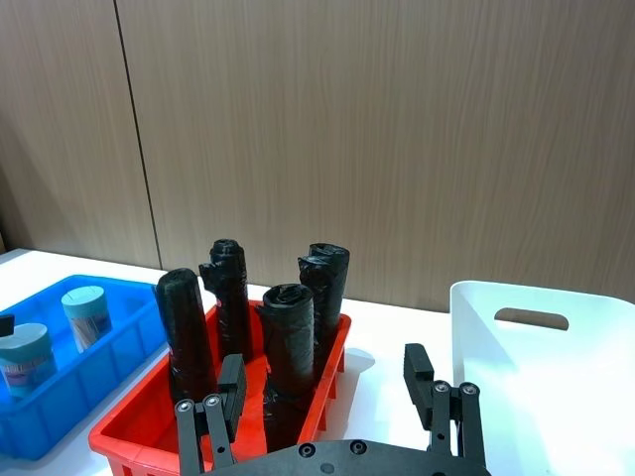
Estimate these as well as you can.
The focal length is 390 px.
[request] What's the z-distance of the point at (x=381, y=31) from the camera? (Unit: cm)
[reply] 50.1 cm, roughly.
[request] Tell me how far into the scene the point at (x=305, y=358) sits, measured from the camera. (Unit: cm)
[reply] About 35.0 cm from the camera.
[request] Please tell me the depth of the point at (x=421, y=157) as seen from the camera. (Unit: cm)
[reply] 54.1 cm or so.
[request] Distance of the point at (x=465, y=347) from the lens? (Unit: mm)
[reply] Estimated at 484 mm.
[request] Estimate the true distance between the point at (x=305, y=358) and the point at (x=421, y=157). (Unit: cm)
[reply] Roughly 33.1 cm.
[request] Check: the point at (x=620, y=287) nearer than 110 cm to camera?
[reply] yes
